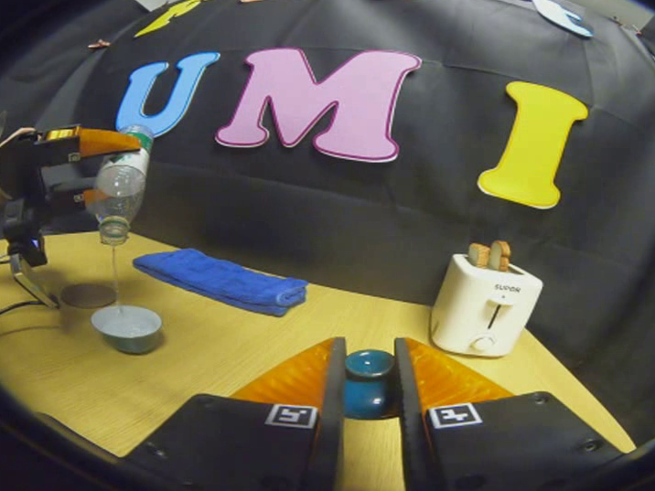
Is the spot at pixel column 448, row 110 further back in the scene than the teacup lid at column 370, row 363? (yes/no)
Yes.
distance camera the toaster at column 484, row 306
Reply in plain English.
The estimated depth of the toaster at column 484, row 306 from the camera is 30.3 cm.
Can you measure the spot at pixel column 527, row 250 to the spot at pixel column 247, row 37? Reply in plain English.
As the crow flies, the spot at pixel column 527, row 250 to the spot at pixel column 247, row 37 is 86.8 cm.
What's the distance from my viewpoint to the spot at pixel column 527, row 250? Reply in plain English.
The spot at pixel column 527, row 250 has a depth from the camera of 45.3 cm.
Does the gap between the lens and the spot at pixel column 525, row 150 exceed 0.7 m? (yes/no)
No.
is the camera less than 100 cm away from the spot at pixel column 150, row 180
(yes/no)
Yes.
